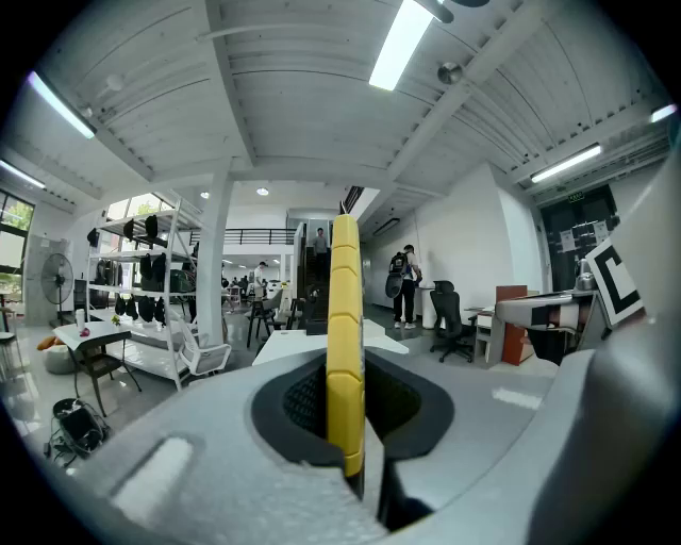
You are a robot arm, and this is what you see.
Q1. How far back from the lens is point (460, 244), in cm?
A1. Maybe 234.3 centimeters.

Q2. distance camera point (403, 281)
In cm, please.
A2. The camera is 283.5 centimeters from point (403, 281).

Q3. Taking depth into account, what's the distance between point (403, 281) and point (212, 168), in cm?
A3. ~354.8 centimeters

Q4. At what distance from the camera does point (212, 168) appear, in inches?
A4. Maybe 64.0 inches.

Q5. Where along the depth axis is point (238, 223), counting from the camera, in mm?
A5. 5915 millimeters.

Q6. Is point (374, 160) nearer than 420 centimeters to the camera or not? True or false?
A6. True.

